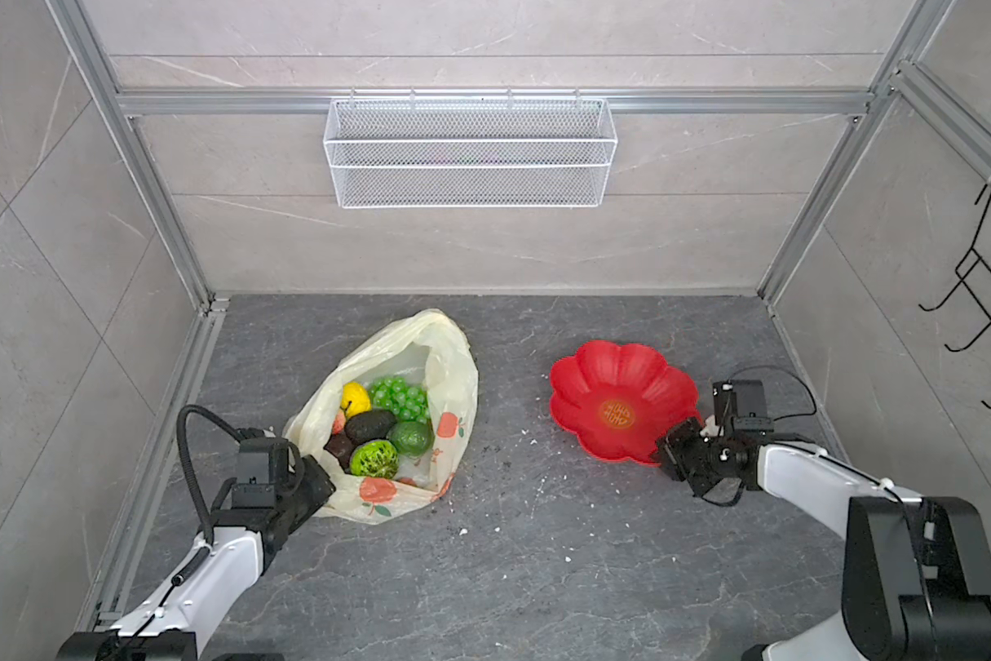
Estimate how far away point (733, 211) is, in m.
1.111
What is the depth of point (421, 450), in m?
0.965
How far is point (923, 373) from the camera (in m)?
0.890
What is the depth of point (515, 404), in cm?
106.3
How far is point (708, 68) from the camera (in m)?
0.912
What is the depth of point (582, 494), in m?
0.955
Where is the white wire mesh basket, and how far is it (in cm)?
(390, 151), 91.8 cm
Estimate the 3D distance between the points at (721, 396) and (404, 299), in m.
0.658
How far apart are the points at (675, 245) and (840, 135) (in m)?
0.317
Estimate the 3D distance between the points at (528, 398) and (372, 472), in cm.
31.7
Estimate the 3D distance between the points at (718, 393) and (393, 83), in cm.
66.6
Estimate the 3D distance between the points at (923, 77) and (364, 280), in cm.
98.8
